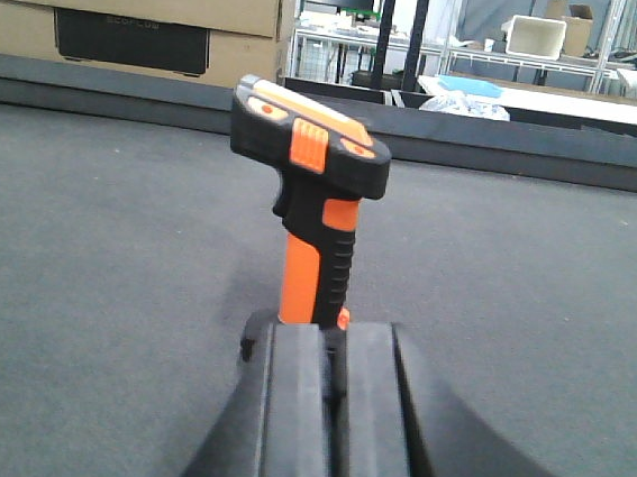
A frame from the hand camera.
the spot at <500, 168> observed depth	915 mm
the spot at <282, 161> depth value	308 mm
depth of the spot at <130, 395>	343 mm
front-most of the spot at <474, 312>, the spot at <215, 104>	The spot at <474, 312>
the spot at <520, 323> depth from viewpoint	475 mm
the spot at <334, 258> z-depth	344 mm
